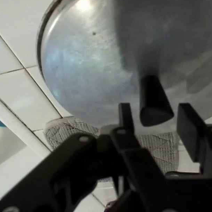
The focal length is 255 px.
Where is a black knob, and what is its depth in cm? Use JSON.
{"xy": [154, 101], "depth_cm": 17.3}
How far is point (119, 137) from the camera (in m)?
0.122
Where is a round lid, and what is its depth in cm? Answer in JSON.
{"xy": [91, 59], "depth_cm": 18.4}
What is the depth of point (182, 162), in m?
0.423
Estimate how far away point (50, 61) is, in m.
0.185
